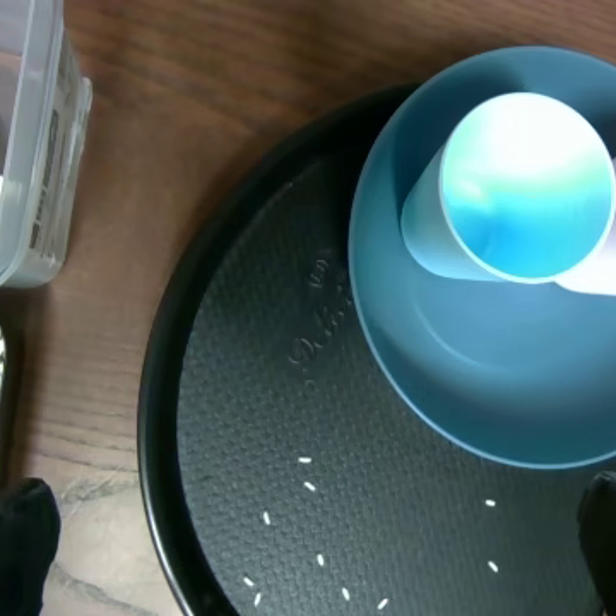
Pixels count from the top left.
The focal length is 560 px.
**Question:** Splitting the image down the middle and listing items per half, on which half's list, left or right, does the round black tray at pixel (437, 529) not appear?
**Answer:** left

**Question:** If you swept your gaze across the photo from one side edge to the other, which edge, right or left, should you start from to reach the light-blue cup as early as possible?
**Answer:** right

